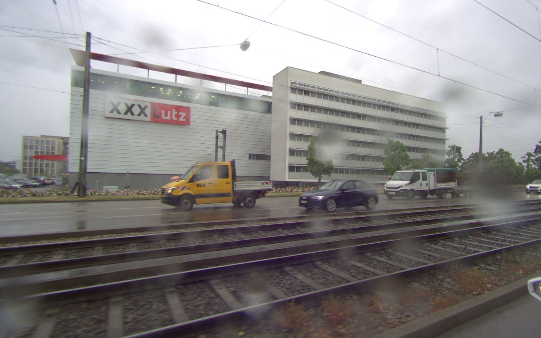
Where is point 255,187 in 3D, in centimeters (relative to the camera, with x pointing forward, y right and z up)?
(1469, -87, -83)

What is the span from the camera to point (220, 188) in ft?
45.2

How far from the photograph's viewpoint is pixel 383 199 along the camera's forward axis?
14438 millimetres

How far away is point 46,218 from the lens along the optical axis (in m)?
9.44

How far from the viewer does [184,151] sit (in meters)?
68.1

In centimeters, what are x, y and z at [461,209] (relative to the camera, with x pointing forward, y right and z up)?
(1349, 916, -178)

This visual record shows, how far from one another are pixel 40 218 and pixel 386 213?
12.5 m

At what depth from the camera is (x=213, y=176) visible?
13.9 metres

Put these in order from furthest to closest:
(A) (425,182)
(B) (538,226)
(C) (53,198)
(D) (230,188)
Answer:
(A) (425,182), (C) (53,198), (D) (230,188), (B) (538,226)

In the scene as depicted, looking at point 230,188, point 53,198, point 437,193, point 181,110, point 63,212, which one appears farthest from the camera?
point 181,110

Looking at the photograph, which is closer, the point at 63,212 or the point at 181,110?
the point at 63,212

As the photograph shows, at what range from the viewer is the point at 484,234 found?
7802 mm

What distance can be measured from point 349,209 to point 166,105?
62192mm

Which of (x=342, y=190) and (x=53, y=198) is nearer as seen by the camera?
(x=342, y=190)

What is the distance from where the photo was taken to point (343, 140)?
229 ft

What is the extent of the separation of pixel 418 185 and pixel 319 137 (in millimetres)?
14875

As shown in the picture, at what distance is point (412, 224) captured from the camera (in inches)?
356

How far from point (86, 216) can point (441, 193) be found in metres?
24.2

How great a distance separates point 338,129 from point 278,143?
16092 mm

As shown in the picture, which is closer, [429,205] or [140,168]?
[429,205]

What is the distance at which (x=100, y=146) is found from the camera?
5999cm

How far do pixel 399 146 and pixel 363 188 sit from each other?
1103 inches

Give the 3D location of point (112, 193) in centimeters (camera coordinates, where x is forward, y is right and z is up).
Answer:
(2127, -1230, -165)
